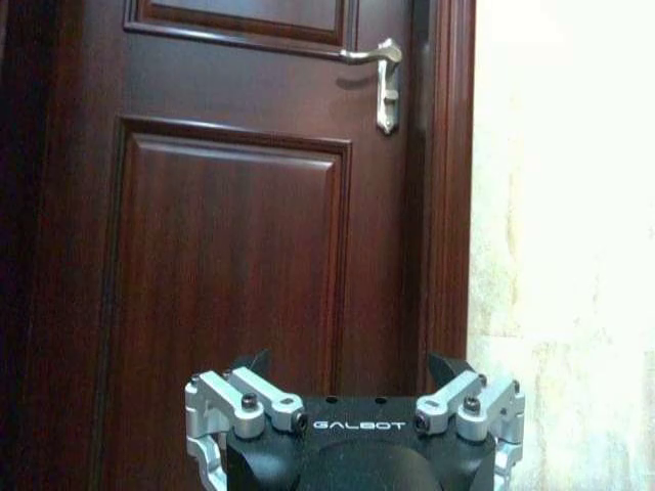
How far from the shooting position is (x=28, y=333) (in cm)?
58.7

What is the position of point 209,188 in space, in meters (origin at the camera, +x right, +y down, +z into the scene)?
(-0.239, -0.087, 0.643)

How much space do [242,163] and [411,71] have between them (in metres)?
0.367

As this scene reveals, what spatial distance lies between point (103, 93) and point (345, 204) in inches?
19.11

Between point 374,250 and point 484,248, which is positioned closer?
point 484,248

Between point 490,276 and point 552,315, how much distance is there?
123 mm

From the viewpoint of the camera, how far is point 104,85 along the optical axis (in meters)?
0.629

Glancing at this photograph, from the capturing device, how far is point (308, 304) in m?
0.650

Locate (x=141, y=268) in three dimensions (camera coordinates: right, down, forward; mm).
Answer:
(-359, 28, 624)

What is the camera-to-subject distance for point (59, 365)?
59.9cm

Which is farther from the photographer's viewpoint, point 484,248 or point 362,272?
point 362,272

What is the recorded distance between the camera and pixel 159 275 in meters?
0.627

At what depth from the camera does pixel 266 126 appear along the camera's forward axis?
2.159 feet

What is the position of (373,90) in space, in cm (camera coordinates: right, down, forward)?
(8.2, -24.2, 68.3)

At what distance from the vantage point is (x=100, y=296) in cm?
61.3

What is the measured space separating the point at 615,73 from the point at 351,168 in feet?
1.686

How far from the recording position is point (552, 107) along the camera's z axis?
61.4cm

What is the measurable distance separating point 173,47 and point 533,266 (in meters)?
0.741

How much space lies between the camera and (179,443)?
0.618 m

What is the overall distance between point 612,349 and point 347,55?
0.637 m
